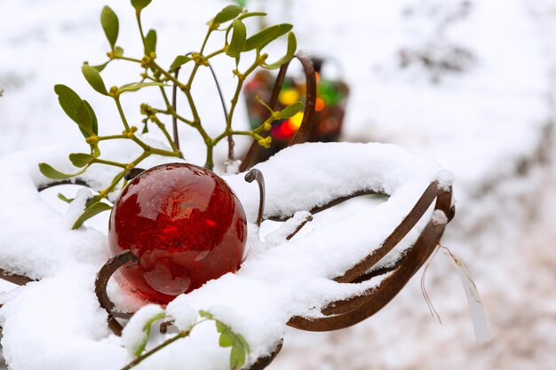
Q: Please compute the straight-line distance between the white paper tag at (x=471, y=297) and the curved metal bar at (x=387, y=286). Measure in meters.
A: approximately 0.091 m
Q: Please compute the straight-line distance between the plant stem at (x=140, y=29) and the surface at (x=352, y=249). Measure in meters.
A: approximately 0.226 m
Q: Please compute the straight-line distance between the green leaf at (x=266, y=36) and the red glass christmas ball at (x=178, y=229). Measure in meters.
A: approximately 0.180 m
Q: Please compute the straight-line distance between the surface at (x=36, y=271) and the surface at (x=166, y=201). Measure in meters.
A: approximately 0.113 m
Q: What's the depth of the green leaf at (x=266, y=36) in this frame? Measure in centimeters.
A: approximately 67.5 cm
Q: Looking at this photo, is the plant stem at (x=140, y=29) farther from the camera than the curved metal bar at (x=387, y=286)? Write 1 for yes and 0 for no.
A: 1
